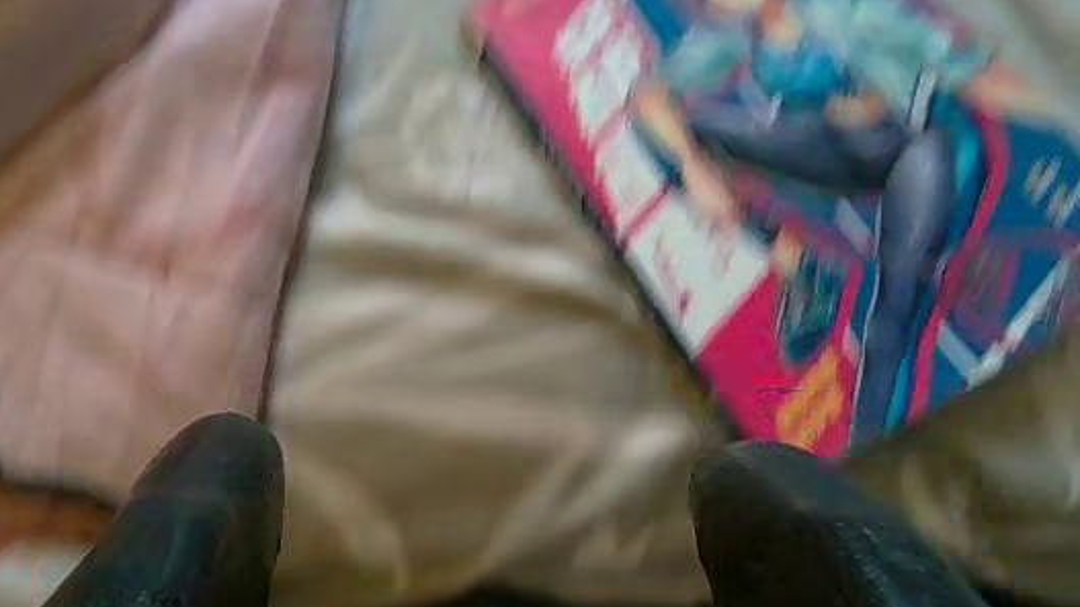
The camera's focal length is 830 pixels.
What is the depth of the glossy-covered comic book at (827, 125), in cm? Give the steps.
Actual span ≈ 14.4 cm
Edges: (625, 263), (968, 31)
Span in pixels = √((968 - 625)² + (263 - 31)²) = 414 px
Distance = focal length × actual span / span in pixels = 830 × 14.4 / 414 = 28.9 cm
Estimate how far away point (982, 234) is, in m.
0.257
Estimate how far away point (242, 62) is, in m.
0.276
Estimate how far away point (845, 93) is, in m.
0.276
